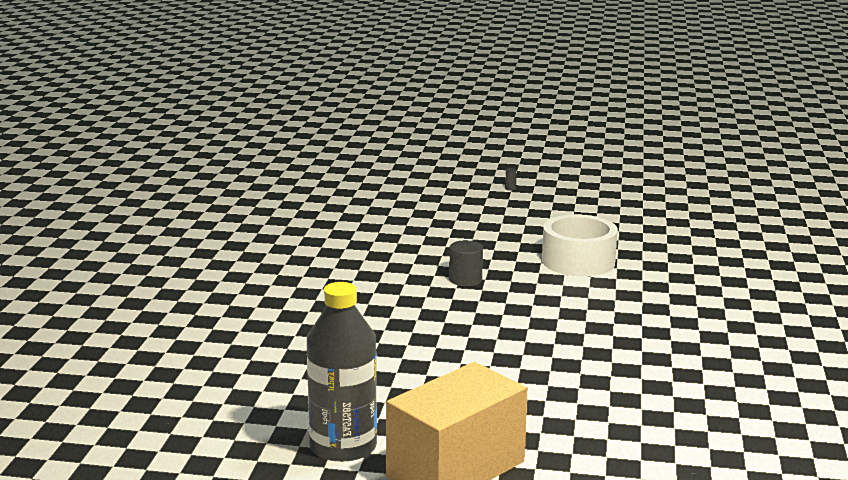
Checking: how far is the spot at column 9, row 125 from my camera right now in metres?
2.18 metres
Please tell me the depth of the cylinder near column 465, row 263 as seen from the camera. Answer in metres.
1.55 metres
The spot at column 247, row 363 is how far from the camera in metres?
1.37 metres
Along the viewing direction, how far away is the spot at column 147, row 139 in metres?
2.11 metres
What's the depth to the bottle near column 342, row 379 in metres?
1.16 metres
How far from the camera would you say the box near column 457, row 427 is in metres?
1.11 metres
